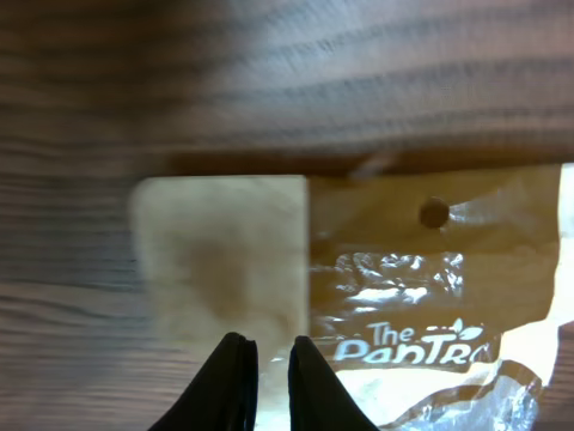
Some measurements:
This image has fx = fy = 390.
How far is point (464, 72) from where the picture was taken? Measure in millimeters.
~122 mm
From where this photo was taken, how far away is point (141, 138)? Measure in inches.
~5 in
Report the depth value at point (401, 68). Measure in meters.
~0.12 m
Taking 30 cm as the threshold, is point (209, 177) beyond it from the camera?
nope
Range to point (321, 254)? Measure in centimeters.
~12 cm
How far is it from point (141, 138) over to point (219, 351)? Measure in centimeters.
~7 cm
